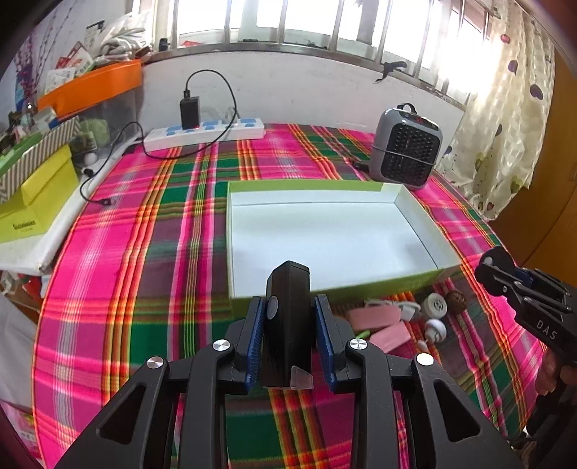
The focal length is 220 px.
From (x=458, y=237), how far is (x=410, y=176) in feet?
0.423

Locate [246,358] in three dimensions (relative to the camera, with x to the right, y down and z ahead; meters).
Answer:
(-0.015, 0.041, 0.071)

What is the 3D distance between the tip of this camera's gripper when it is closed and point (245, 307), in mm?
42

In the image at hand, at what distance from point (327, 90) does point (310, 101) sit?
6.0cm

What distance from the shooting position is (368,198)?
11.28 inches

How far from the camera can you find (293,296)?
106mm

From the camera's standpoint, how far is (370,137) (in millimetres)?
531

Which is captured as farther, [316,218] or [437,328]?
[316,218]

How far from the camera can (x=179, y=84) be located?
413mm

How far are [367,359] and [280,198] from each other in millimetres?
221

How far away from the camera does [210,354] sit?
71 millimetres

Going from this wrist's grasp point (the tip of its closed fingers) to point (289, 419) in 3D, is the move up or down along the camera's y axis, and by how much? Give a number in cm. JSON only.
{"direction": "down", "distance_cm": 8.7}

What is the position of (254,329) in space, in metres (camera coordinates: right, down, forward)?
(-0.014, 0.036, 0.091)

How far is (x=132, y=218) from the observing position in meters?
0.228

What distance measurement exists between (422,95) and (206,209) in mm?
709

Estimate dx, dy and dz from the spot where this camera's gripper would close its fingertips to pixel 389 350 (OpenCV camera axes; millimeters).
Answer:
(76, 43, 10)

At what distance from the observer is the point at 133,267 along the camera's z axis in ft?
0.607

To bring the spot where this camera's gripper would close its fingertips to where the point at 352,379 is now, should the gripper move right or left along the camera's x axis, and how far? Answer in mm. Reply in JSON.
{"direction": "right", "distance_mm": 23}

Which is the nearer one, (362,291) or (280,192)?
(362,291)

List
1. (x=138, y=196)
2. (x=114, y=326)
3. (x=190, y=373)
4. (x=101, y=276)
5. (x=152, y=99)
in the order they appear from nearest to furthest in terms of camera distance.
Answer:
(x=190, y=373) → (x=114, y=326) → (x=101, y=276) → (x=138, y=196) → (x=152, y=99)

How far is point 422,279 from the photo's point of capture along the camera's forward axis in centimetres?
18.4

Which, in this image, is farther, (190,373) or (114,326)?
(114,326)

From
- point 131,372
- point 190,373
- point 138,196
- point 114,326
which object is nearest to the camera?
point 190,373

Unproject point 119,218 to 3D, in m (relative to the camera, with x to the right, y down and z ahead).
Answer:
(-0.218, -0.035, 0.226)

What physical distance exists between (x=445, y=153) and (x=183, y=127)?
86.4cm

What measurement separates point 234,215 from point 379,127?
255 mm

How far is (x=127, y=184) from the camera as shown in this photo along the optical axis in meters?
0.276
